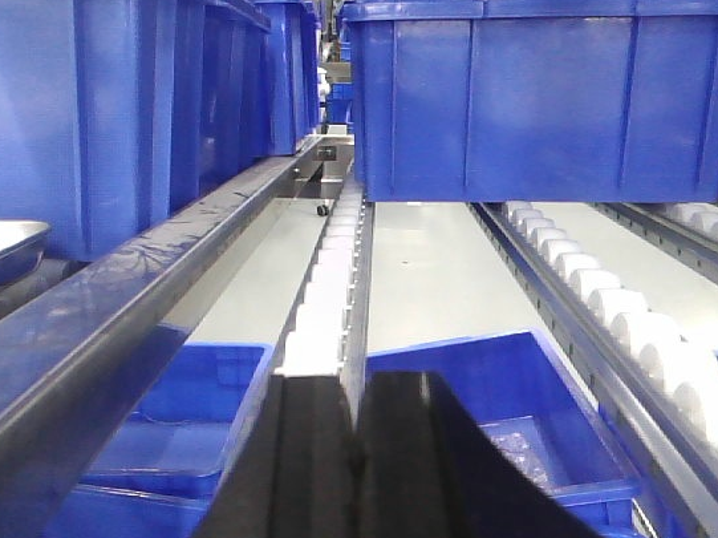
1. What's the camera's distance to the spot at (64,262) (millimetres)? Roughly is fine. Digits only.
364
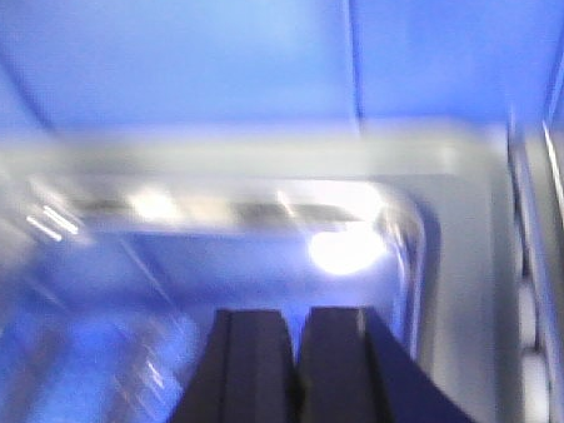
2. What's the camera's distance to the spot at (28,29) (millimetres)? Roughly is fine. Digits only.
311
